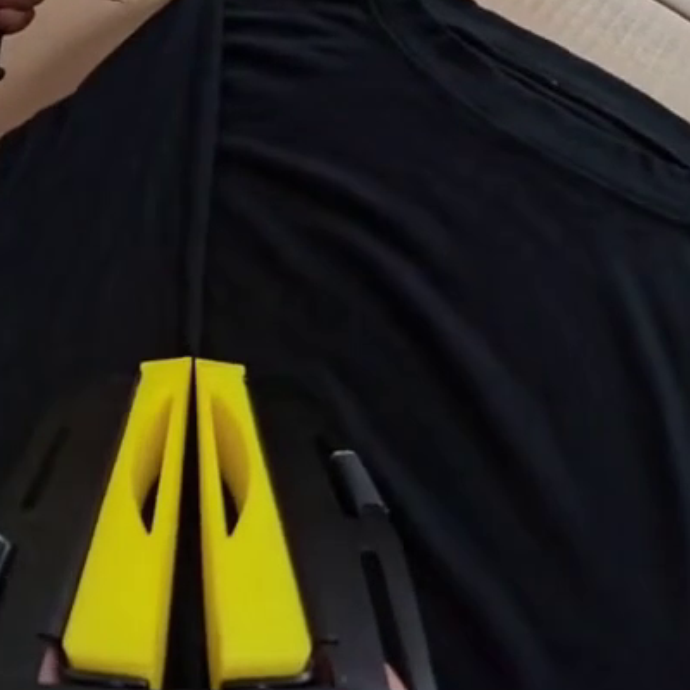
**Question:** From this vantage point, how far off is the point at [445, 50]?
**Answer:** Depth: 29.3 centimeters.

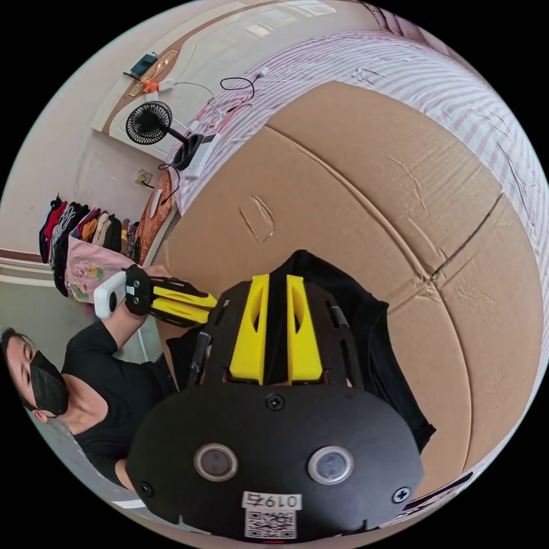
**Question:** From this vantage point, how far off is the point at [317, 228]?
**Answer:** Depth: 29.7 centimeters.

